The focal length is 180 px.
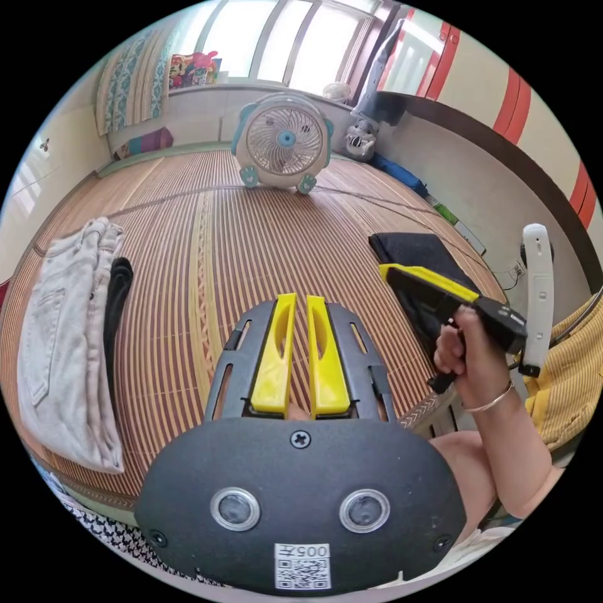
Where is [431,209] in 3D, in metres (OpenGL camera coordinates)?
(0.946, 0.718, -0.990)

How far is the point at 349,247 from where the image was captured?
43.7cm

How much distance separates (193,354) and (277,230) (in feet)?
1.087

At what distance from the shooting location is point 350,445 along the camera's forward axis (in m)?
0.045

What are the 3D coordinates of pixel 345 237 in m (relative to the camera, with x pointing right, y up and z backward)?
(0.115, 0.190, -0.459)

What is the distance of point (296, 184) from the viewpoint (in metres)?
0.537

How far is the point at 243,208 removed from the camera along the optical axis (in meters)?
0.432

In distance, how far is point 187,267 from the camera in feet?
0.944

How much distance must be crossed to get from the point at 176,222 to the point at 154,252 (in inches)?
4.56

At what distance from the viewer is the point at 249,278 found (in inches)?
12.23

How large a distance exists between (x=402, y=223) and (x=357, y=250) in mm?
385

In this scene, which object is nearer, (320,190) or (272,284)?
(272,284)

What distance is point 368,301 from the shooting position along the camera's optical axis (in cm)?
34.9

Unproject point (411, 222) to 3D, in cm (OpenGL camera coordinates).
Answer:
(49.6, 38.6, -67.4)

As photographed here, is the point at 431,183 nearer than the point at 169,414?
No

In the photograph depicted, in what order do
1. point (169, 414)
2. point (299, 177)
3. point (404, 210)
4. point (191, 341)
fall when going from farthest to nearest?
point (404, 210) > point (299, 177) > point (191, 341) > point (169, 414)

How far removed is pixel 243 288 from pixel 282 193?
43.1 centimetres

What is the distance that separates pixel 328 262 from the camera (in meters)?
0.385

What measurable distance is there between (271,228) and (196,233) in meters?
0.178

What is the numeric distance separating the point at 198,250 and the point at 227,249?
60 mm

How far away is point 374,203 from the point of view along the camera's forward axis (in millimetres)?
670

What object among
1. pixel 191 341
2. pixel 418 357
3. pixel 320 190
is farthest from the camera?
pixel 320 190

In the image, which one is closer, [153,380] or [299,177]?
[153,380]
